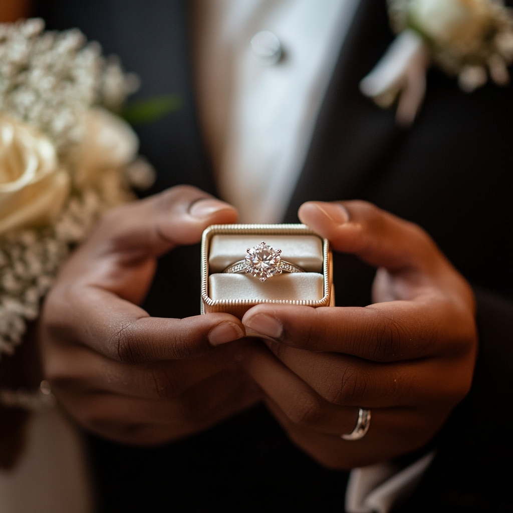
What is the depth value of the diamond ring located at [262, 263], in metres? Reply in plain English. The diamond ring located at [262, 263] appears at a camera distance of 0.231 m.
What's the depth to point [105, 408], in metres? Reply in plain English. The camera is separated from point [105, 408] by 0.287 m.
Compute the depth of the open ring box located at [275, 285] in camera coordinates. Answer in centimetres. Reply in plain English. Seen from the camera, the open ring box located at [275, 285] lies at a depth of 23.3 cm.
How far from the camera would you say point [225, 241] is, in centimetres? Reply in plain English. The depth of point [225, 241] is 24.4 cm.
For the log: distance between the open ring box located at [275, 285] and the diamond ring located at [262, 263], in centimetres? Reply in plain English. Measured in 3D, the distance from the open ring box located at [275, 285] to the diamond ring located at [262, 263] is 1.0 cm.
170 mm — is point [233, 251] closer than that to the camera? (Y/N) N.
